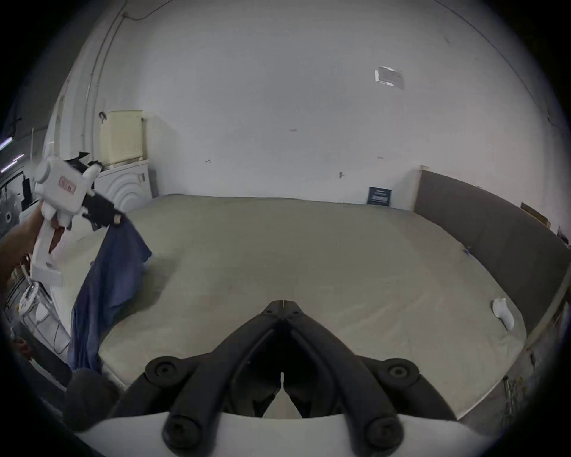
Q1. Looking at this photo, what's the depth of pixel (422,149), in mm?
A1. 880 millimetres

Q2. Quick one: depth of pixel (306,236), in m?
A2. 0.636 metres

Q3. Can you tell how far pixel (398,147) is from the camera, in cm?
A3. 91.9 centimetres

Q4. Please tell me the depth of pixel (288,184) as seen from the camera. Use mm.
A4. 1150 millimetres

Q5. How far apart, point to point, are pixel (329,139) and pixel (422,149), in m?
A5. 0.720 metres

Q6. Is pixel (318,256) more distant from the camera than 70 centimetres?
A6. no

